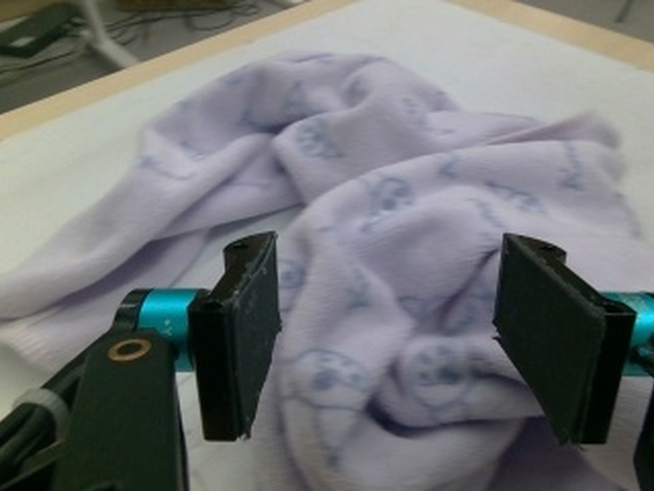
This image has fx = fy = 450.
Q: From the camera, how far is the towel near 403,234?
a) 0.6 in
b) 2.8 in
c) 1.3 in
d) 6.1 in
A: d
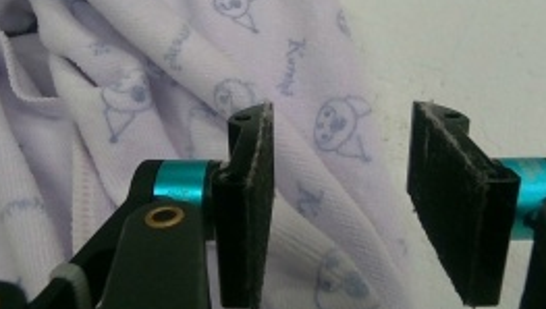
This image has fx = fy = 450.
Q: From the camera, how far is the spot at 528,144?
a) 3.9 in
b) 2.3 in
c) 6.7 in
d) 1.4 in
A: c
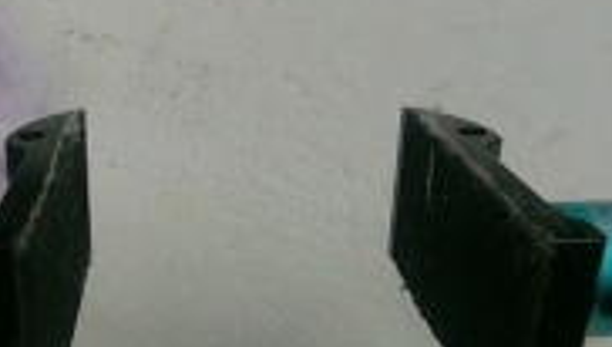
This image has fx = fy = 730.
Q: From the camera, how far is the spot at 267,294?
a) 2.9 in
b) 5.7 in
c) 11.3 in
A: b
